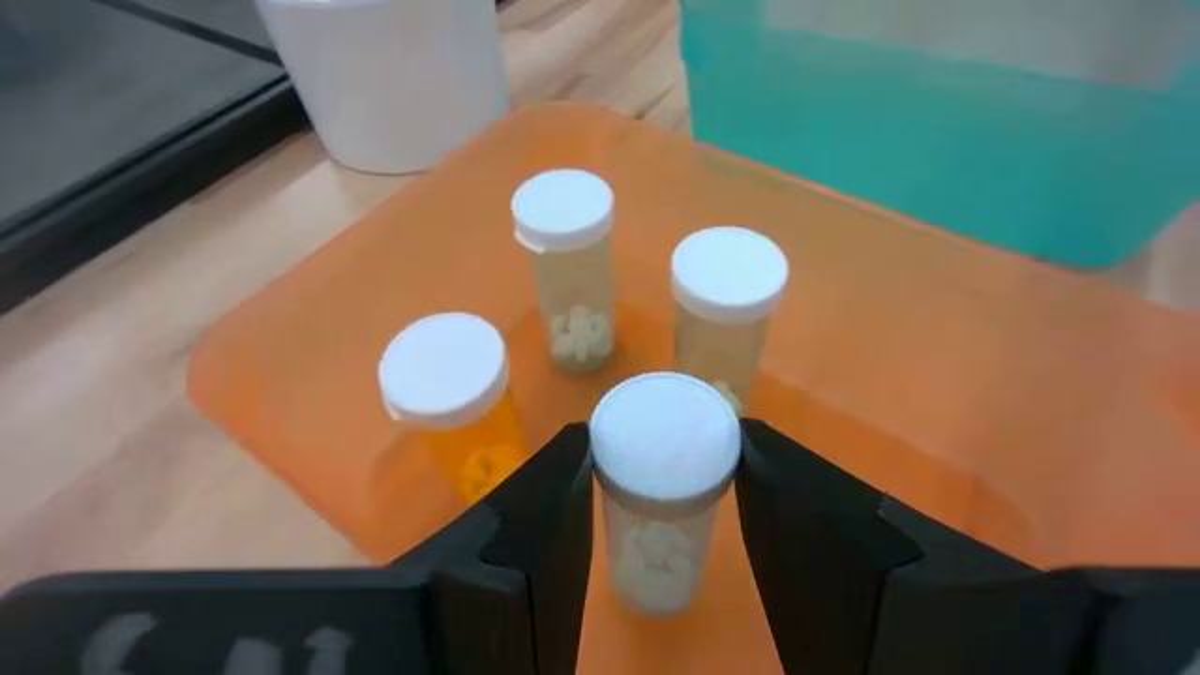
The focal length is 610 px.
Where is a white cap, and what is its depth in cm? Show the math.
Location: (726, 261)
Edges: (672, 275), (786, 275)
Size in the image = 786 - 672 = 114 px
Real size ≈ 2.6 cm
Distance from the camera = focal length × real size / size in the image = 610 × 2.6 / 114 = 13.9 cm
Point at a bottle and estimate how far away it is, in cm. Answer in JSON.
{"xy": [565, 197], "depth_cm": 15.7}
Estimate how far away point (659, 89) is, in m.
0.312
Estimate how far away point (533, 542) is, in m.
0.064
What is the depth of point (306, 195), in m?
0.272
